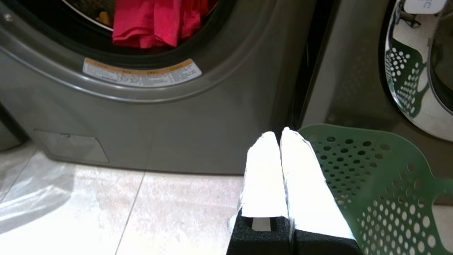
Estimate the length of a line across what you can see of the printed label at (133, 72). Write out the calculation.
Physical span ≈ 24.7 cm
Edges: (83, 72), (201, 73)
Apparent span = √((201 − 83)² + (73 − 72)²) = 118 px
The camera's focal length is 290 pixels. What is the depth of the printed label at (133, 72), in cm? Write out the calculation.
Depth = focal length × physical span / apparent span = 290 × 24.7 / 118 = 60.7 cm
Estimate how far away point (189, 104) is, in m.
0.63
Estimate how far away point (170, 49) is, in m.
0.59
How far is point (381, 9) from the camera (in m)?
0.43
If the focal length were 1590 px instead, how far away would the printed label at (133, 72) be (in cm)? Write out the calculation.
Depth = focal length × physical span / apparent span = 1590 × 24.7 / 118 = 332.8 cm
